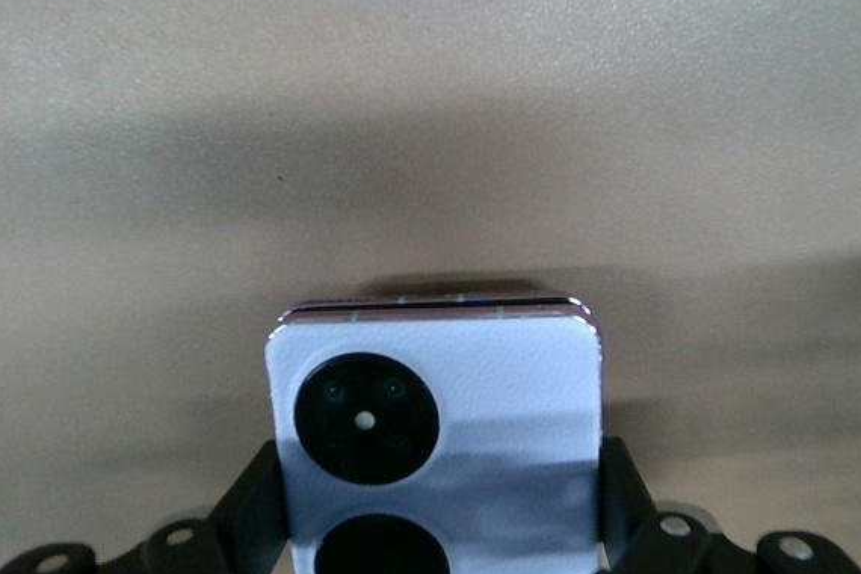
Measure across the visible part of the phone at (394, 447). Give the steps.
True span ≈ 7.0 cm
Opposite edges: (278, 447), (598, 447)
Span in the image = 598 − 278 = 320 px
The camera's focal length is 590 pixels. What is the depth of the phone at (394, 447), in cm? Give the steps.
Distance from the camera = focal length × true span / span in the image = 590 × 7.0 / 320 = 12.9 cm
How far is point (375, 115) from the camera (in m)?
0.13
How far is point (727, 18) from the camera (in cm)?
12.6
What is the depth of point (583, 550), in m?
0.13
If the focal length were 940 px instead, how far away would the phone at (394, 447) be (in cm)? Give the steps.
Distance from the camera = focal length × true span / span in the image = 940 × 7.0 / 320 = 20.6 cm
